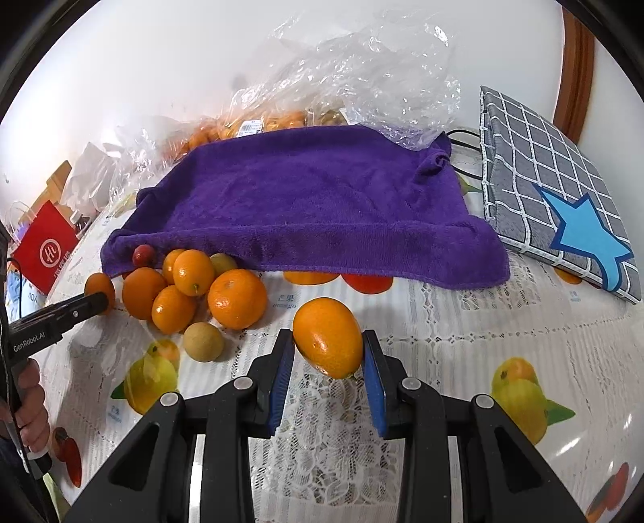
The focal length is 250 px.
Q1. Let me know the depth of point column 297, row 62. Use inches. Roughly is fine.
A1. 12 inches

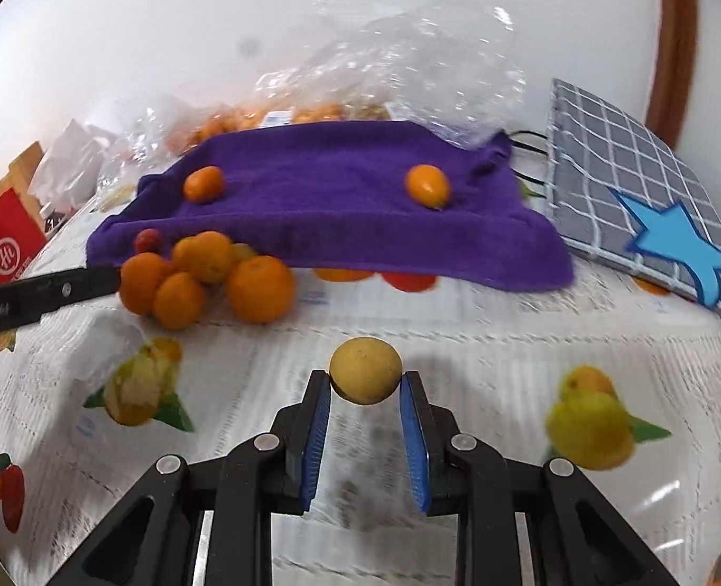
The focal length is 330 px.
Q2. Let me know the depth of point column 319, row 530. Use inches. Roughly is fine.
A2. 4 inches

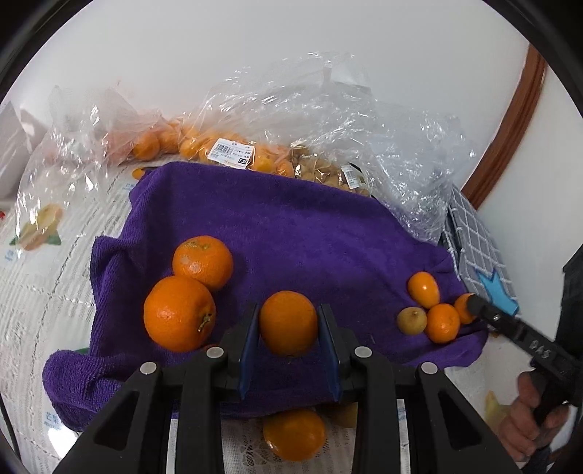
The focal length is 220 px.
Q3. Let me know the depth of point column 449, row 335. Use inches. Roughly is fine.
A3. 6 inches

